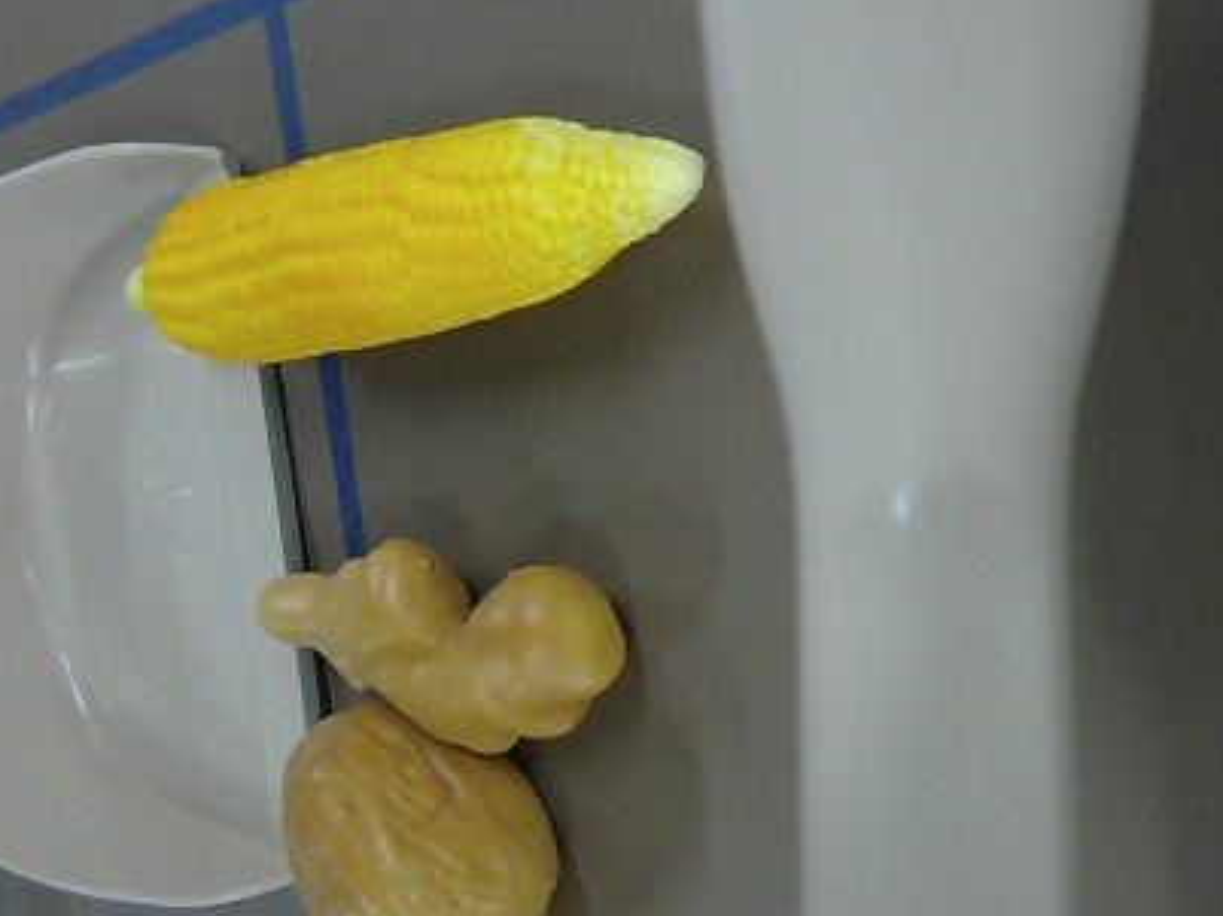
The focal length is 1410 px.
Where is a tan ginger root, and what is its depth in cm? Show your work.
Pixel: (512, 667)
Opposite edges: (424, 729), (453, 570)
Span in the image = √((453 - 424)² + (729 - 570)²) = 162 px
True span ≈ 4.2 cm
Distance from the camera = focal length × true span / span in the image = 1410 × 4.2 / 162 = 36.6 cm
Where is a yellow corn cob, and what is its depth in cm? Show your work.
Pixel: (412, 235)
Opposite edges: (399, 142), (436, 330)
Span in the image = √((436 - 399)² + (330 - 142)²) = 192 px
True span ≈ 4.4 cm
Distance from the camera = focal length × true span / span in the image = 1410 × 4.4 / 192 = 32.3 cm
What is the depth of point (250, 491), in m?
0.44
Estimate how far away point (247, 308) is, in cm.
35.8
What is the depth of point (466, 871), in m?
0.35
